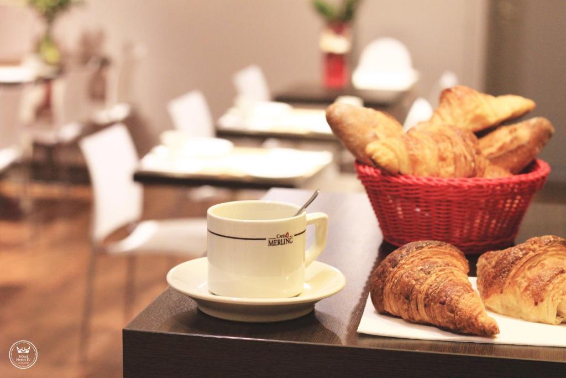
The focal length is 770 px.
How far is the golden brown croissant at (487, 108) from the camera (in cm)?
118.3
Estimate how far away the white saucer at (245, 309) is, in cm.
81.6
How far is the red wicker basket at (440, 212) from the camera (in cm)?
105.4
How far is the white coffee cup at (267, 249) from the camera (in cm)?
81.1
